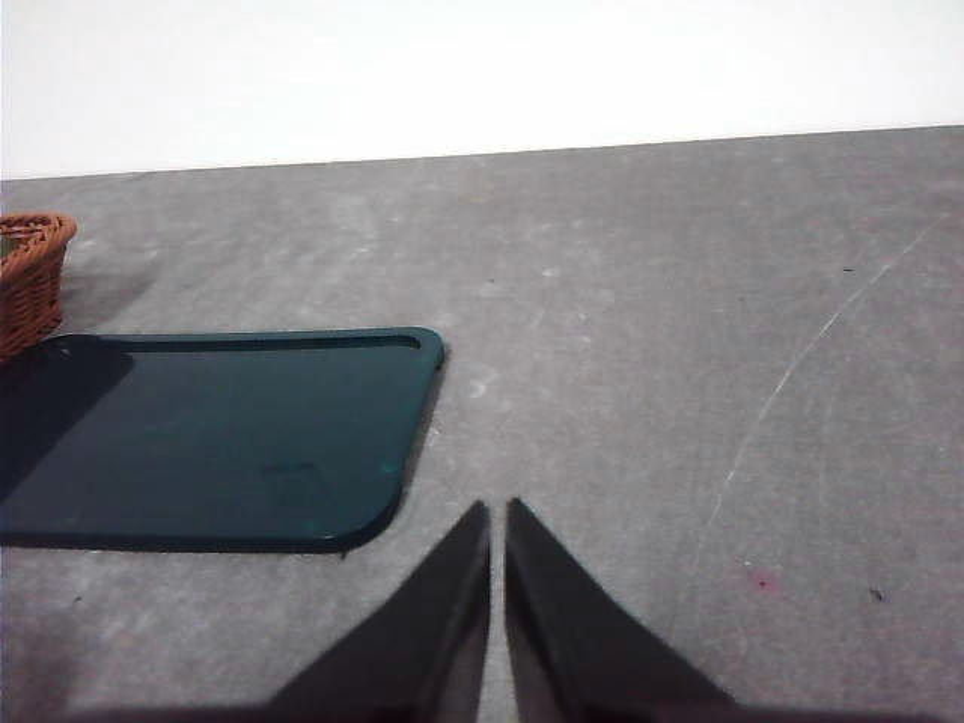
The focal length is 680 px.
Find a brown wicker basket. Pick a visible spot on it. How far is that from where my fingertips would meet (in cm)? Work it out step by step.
Where the fingertips would meet: at (499, 523), depth ~ 12.3 cm
Brown wicker basket: at (38, 234), depth ~ 42.7 cm
Forward = object depth - fingertip depth = 42.7 - 12.3 = 30.4 cm
Right of the fingertips ~ -28.6 cm
Down from the fingertips ~ -10.9 cm
Total distance = sqrt(forward**2 + right**2 + down**2) = sqrt(30.4**2 + (-28.6)**2 + (-10.9)**2) = 43.1 cm
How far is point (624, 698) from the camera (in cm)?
6.7
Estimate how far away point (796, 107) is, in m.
0.645
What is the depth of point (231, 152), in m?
0.732
